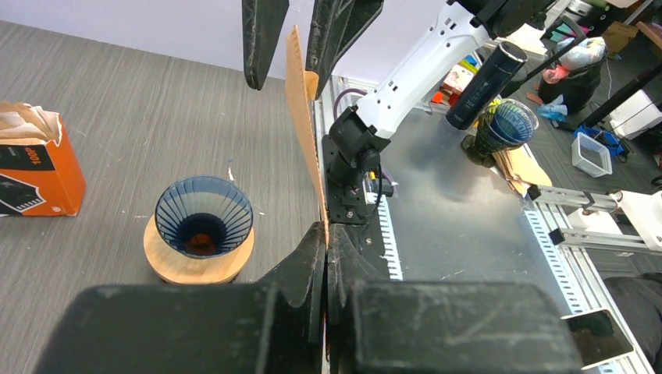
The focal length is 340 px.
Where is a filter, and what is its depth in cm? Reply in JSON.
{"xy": [203, 217], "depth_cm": 40.2}
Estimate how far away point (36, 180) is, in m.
0.39
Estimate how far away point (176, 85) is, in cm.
64.5
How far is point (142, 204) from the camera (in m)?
0.49
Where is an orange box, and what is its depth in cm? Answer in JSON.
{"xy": [42, 181], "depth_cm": 38.9}
